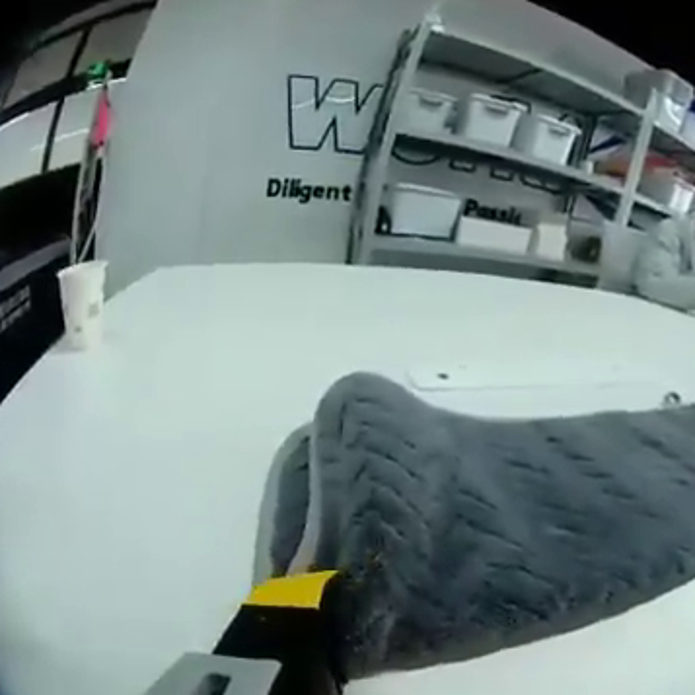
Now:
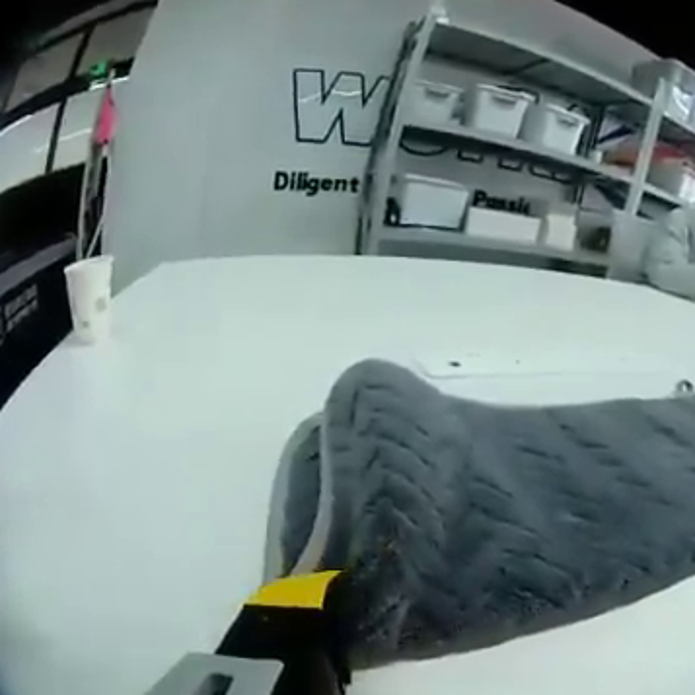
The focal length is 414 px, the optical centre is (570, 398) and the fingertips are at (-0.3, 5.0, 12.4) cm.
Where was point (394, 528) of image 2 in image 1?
[381, 540]
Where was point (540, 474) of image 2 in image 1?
[526, 486]
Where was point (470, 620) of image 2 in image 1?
[455, 631]
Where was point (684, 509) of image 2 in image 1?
[670, 520]
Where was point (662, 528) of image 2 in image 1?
[649, 540]
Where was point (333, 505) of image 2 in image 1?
[322, 516]
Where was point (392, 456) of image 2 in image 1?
[379, 469]
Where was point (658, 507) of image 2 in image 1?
[644, 519]
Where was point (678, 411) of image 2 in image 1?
[664, 423]
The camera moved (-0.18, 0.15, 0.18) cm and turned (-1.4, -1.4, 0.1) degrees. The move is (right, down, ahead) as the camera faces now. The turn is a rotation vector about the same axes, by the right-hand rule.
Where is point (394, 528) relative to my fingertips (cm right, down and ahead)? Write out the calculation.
Match in image 1: (381, 540)
Lens distortion: too large to triangulate
Estimated depth: about 13.7 cm
Right of the camera: about -6.5 cm
Down from the camera: about 4.8 cm
From the fingertips = (right, down, depth) - fingertips = (-6.5, 4.8, 13.7) - (-0.3, 5.0, 12.4) = (-6.2, -0.2, 1.3) cm
Between the fingers? no
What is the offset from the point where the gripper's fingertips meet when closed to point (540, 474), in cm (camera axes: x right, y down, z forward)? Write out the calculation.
Match in image 1: (526, 486)
Lens distortion: small
With the camera's turn undone = (526, 486) rotated by (1.4, 1.4, -0.1) degrees = (537, 475)
Shift in x = 537 - 540 = -3 px, too small to triangulate
Estimated depth: about 22.1 cm
Right of the camera = (x - centre x) * depth / focal length = (540 - 570) * 22.1 / 414 = -1.6 cm
Down from the camera = (y - centre y) * depth / focal length = (474 - 398) * 22.1 / 414 = 4.1 cm
From the fingertips = (right, down, depth) - fingertips = (-1.6, 4.1, 22.1) - (-0.3, 5.0, 12.4) = (-1.3, -0.9, 9.7) cm
Between the fingers? no
